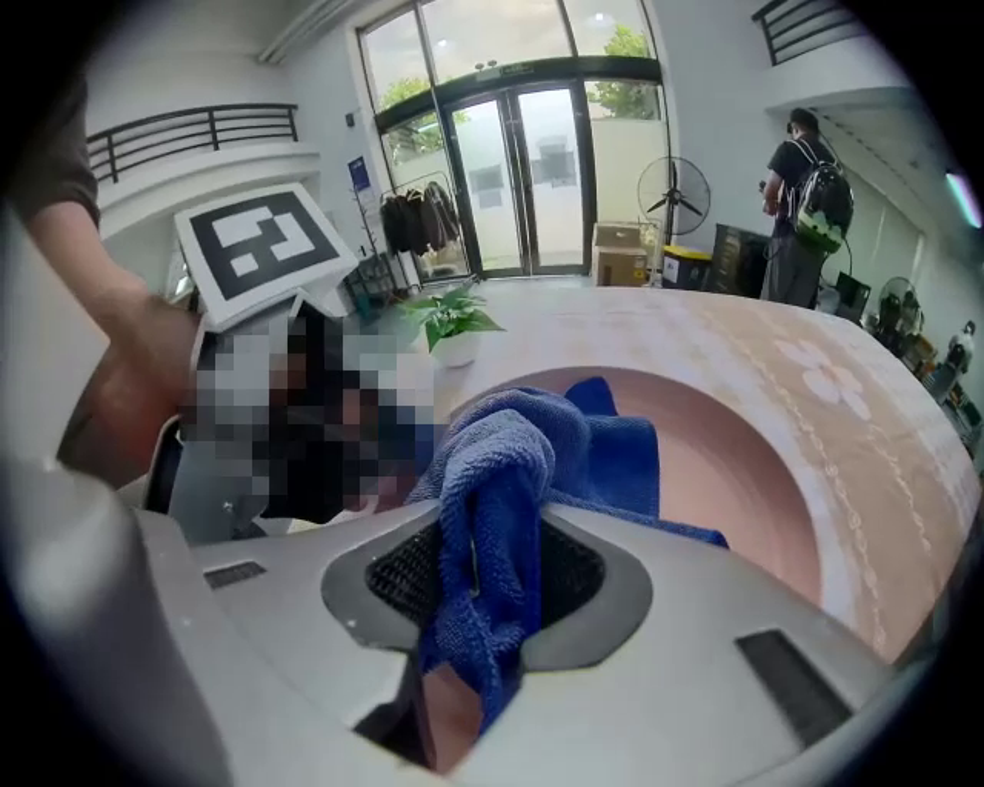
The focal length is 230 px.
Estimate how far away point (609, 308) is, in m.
0.34
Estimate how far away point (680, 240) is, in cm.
183.0
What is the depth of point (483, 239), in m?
2.88
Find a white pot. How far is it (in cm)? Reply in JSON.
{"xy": [455, 351], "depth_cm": 24.8}
